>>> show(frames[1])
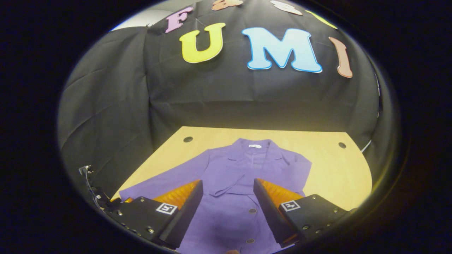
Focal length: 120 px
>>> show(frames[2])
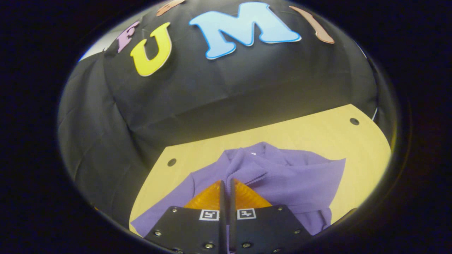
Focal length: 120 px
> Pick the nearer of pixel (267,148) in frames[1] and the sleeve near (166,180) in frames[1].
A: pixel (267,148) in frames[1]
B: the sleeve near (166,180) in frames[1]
B
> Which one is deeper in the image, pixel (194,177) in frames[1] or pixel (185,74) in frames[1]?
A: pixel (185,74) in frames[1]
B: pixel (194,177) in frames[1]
A
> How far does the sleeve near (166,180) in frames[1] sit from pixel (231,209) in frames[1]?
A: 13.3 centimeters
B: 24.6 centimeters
B
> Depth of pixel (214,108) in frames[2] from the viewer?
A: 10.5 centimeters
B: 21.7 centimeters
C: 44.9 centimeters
C
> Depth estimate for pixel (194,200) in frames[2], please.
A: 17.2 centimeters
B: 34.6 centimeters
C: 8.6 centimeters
C
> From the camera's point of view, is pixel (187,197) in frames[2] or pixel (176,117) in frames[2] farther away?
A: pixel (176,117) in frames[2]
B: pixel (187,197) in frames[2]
A
